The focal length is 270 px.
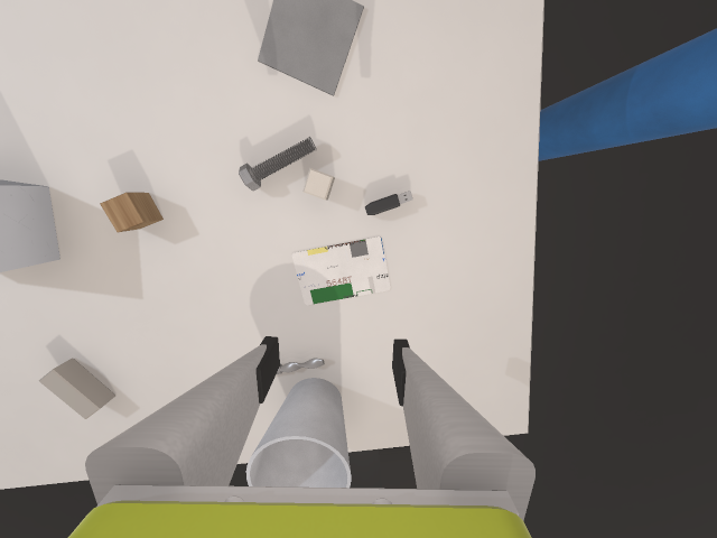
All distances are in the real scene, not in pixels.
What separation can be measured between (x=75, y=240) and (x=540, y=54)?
432 millimetres

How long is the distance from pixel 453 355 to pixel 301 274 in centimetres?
17.8

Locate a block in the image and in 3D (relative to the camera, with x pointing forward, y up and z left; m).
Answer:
(318, 184), at (0.218, 0.069, 0.032)

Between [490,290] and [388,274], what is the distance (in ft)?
0.33

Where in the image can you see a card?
[342,270]

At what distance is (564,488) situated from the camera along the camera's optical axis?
1464 mm

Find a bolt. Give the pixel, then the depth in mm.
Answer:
(275, 164), 220 mm

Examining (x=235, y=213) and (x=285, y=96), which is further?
(x=235, y=213)

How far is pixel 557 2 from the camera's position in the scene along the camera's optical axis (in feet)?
2.93

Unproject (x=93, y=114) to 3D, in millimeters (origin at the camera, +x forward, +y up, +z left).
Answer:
(223, 127, 219)

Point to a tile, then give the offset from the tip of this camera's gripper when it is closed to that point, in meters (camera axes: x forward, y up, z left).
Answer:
(310,39), offset (0.064, 0.220, 0.025)

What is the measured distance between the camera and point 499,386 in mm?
293

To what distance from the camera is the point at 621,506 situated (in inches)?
58.99

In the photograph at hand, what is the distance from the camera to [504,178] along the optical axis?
236 millimetres

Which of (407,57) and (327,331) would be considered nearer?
(407,57)

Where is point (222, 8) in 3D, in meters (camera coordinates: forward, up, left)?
(0.204, 0.197, 0.103)

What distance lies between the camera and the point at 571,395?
130.4 centimetres

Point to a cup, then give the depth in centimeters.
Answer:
[303, 457], 26.7 centimeters

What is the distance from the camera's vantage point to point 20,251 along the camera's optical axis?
0.733 ft

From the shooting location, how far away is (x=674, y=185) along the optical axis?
1.05 meters

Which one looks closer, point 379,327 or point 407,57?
point 407,57

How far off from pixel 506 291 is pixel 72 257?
1.370ft

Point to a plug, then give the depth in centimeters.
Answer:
[388, 203], 22.9 centimeters
